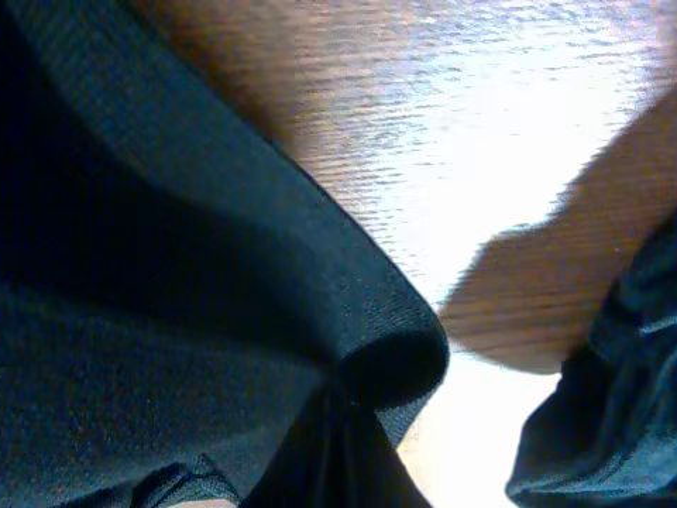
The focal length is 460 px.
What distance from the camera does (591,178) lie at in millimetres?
122

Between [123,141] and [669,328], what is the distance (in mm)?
142

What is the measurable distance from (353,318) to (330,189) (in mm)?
33

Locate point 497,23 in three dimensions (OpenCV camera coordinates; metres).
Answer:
(0.033, -0.048, 0.095)

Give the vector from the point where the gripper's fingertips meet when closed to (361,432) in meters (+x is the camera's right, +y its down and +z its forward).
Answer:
(0.005, -0.006, -0.021)

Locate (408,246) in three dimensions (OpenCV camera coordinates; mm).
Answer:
(20, -2, 132)

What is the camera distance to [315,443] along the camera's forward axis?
0.071 meters

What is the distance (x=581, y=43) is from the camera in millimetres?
99

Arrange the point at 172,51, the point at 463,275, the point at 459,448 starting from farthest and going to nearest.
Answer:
the point at 459,448
the point at 463,275
the point at 172,51

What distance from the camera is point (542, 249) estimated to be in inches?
5.38

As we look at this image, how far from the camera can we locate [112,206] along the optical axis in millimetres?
106

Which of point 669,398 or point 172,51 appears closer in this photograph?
point 172,51

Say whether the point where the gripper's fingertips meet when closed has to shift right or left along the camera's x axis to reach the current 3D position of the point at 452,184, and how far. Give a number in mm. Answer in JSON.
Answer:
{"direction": "right", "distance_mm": 30}

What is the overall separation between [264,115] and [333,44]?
21 mm

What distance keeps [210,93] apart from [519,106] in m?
0.070

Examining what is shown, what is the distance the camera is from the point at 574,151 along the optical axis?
116 millimetres

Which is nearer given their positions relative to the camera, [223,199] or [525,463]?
[223,199]

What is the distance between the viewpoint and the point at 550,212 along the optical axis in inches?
5.05

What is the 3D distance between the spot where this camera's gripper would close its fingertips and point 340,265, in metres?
0.033

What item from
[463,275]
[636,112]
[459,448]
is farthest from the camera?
[459,448]

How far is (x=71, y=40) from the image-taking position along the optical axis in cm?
8.4

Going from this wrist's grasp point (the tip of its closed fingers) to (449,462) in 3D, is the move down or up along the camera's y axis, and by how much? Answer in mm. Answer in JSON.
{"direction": "down", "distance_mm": 67}

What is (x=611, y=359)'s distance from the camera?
0.135 metres

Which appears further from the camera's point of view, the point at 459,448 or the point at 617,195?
the point at 459,448

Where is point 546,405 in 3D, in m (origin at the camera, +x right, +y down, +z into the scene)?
(0.074, 0.054, 0.162)

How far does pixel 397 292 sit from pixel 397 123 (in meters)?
0.040
